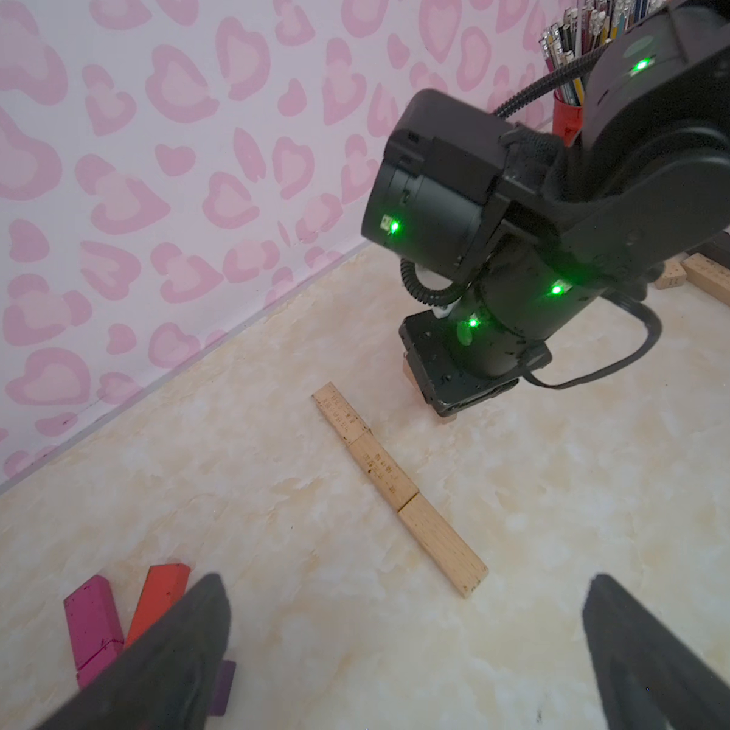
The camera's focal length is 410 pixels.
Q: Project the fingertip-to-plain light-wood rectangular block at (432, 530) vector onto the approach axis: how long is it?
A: 165 millimeters
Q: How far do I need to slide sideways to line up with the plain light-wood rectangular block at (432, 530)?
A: right 20 millimeters
